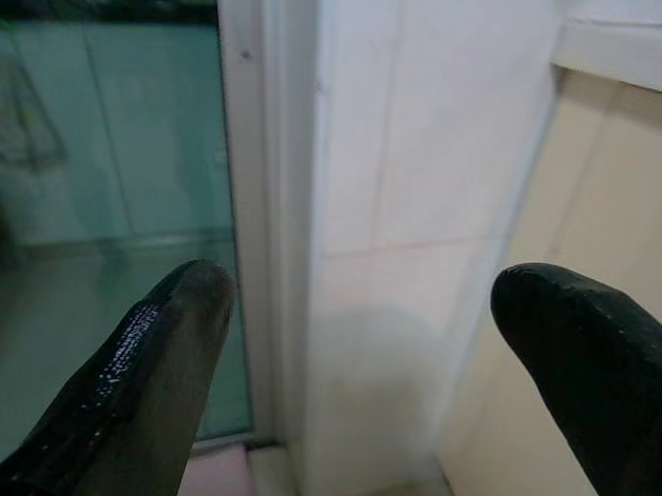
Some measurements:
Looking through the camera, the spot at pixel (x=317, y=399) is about 0.598 m away.
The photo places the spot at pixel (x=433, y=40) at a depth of 0.374 m.
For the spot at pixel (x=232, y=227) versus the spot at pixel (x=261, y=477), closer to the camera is the spot at pixel (x=232, y=227).
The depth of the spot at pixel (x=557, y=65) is 0.415 m.
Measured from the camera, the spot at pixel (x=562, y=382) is 0.081 m away.
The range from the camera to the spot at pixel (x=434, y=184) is 0.449 m.
